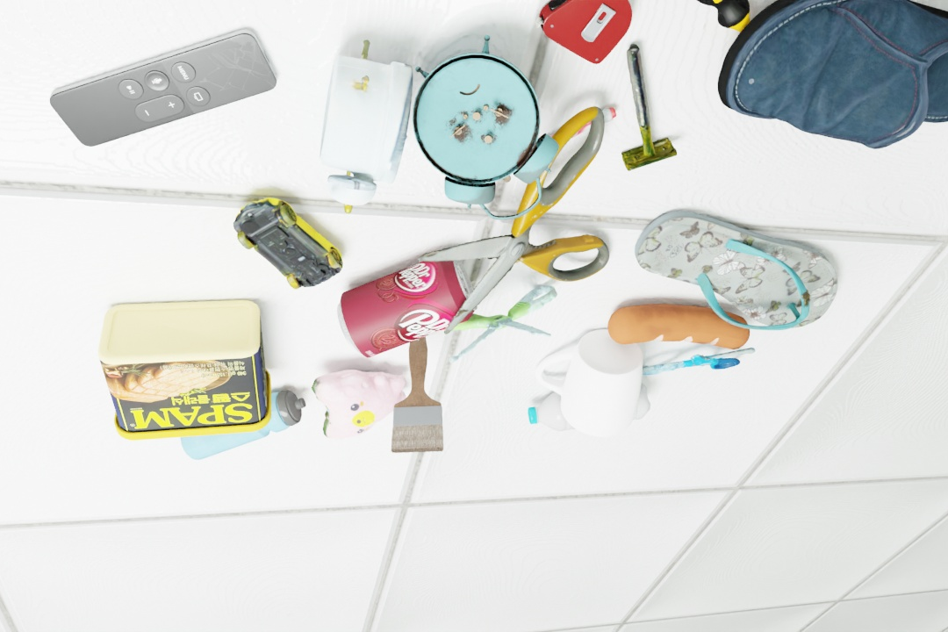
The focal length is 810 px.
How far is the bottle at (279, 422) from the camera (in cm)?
82.0
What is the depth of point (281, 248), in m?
0.643
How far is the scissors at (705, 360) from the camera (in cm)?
88.7
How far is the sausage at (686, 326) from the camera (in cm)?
83.4
